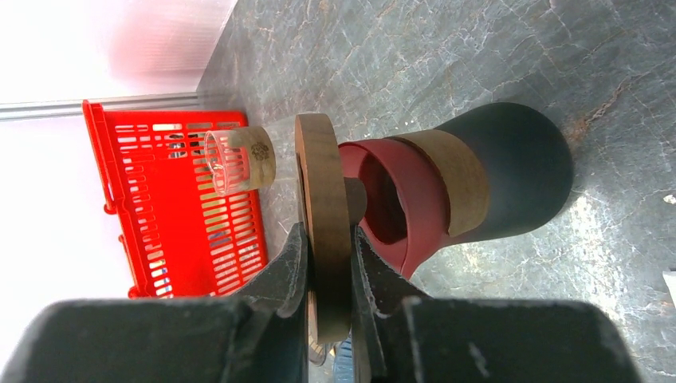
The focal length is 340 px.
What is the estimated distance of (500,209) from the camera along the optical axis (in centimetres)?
18.2

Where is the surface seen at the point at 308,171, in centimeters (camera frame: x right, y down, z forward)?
(-0.9, -0.7, 11.2)

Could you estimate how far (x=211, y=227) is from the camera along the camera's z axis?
0.610 m

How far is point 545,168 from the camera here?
195 millimetres

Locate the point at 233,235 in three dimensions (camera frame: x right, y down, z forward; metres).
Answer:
(-0.193, 0.081, 0.640)

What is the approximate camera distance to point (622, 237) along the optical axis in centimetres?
19.1

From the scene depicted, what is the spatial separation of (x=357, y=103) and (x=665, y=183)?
0.251 metres

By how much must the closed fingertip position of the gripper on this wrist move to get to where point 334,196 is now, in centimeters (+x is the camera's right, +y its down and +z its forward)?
(0.1, -1.6, -3.7)

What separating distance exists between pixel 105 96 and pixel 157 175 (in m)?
0.443

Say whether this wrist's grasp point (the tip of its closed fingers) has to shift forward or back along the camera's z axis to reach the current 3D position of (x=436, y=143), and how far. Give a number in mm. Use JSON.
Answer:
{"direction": "forward", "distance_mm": 20}

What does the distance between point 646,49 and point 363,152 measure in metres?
0.146

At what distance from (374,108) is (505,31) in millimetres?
141

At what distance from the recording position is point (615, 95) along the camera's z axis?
0.590ft

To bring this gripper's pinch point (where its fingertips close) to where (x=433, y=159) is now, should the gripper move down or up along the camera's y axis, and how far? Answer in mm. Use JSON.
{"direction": "up", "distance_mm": 32}

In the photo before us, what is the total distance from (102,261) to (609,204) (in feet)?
3.097

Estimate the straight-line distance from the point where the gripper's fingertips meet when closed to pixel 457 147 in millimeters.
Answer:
78

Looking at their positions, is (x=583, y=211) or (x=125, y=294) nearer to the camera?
(x=583, y=211)

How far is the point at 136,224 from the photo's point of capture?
529mm

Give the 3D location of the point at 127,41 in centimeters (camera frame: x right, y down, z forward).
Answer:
(-37.7, -27.2, 61.3)

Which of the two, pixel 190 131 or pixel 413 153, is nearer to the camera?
pixel 413 153

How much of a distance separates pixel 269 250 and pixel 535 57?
1.903 feet

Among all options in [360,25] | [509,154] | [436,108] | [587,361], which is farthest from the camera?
[360,25]

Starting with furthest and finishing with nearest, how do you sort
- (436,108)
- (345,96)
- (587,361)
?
(345,96)
(436,108)
(587,361)

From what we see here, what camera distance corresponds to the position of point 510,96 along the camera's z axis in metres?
0.226

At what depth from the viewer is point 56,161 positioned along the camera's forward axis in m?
0.776

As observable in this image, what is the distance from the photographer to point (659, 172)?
172mm
